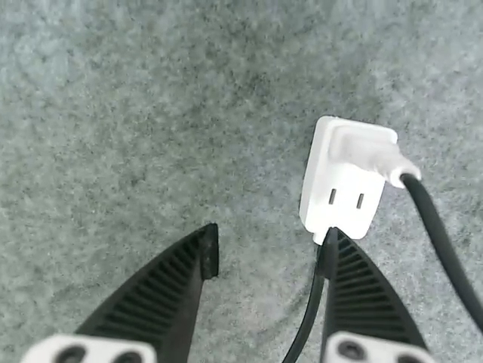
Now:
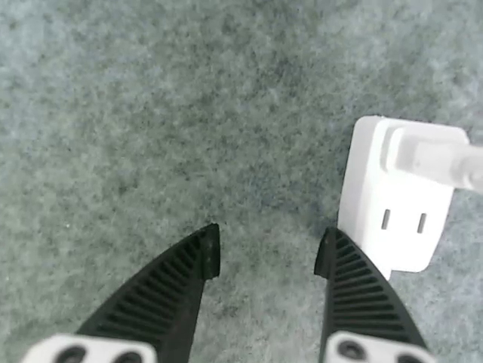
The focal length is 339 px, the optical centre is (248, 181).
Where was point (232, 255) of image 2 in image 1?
[222, 231]
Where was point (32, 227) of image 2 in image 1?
[65, 213]
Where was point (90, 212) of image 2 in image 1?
[110, 201]
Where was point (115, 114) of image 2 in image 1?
[126, 124]
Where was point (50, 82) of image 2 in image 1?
[74, 101]
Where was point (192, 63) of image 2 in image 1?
[184, 81]
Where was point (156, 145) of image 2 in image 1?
[158, 147]
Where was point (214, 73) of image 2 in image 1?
[201, 89]
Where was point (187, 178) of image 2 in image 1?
[184, 172]
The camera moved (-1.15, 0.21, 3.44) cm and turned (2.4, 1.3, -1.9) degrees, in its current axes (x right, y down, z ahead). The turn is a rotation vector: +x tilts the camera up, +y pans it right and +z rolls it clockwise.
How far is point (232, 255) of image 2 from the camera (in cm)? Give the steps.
Match in image 1: (222, 231)
Lens distortion: small
Without the rotation = (222, 231) rotated by (-2.4, -1.3, 1.9) degrees = (212, 245)
Shift in x = 212 − 232 = -20 px
Pixels from centre = 212 − 248 = -36 px
Depth = (focal length × move right − pixels from centre × move ahead) / shift = (339 × (-1.15) − (-36) × 3.44) / (-20) = (-389.85 − (-123.84)) / (-20) = -266.01 / (-20) = 13.3 cm
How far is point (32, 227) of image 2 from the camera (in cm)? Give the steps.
Match in image 1: (65, 213)
Lens distortion: small
Without the rotation = (65, 213) rotated by (-2.4, -1.3, 1.9) degrees = (53, 222)
Shift in x = 53 − 32 = 21 px
Pixels from centre = 53 − 248 = -195 px
Depth = (focal length × move right − pixels from centre × move ahead) / shift = (339 × (-1.15) − (-195) × 3.44) / 21 = (-389.85 − (-670.8)) / 21 = 280.95 / 21 = 13.4 cm
